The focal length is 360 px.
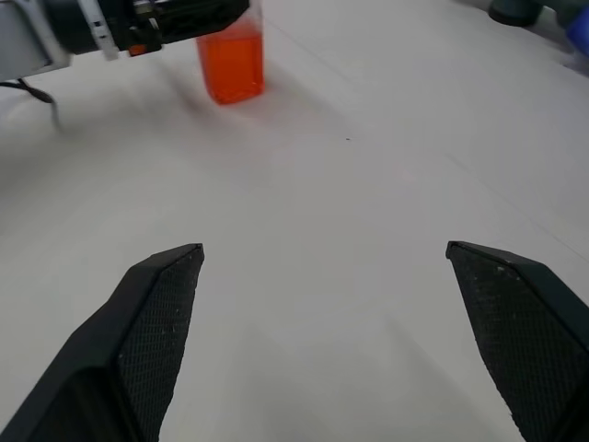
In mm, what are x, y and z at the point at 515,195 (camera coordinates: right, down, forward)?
(172, -19, 273)

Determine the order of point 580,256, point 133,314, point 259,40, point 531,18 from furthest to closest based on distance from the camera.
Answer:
point 531,18 > point 259,40 > point 580,256 > point 133,314

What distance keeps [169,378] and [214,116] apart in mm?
285

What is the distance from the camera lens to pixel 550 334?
0.06 m

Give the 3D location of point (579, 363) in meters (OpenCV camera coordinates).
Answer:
(0.047, 0.023, 0.058)

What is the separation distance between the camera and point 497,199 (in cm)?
27.0

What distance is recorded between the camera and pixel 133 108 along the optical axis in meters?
0.33

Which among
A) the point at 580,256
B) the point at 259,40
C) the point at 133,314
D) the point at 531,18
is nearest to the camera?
the point at 133,314

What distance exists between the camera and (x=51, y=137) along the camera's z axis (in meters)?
0.30

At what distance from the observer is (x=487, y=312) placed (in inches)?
3.27

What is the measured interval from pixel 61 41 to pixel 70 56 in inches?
0.65

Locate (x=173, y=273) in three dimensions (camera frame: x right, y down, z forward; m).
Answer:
(-0.026, 0.012, 0.081)

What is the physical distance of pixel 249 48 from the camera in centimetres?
31.4

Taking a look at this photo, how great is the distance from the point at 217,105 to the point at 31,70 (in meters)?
0.14

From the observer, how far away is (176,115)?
0.33 metres

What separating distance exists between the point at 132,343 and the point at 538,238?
0.891 ft

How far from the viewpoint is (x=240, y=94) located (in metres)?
0.34

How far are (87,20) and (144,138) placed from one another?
0.297 feet

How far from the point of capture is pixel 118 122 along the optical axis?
1.036 ft

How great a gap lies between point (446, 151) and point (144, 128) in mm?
258

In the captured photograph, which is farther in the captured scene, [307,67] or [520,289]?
[307,67]

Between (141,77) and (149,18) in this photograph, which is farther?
(141,77)

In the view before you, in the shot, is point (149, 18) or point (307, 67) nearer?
point (149, 18)
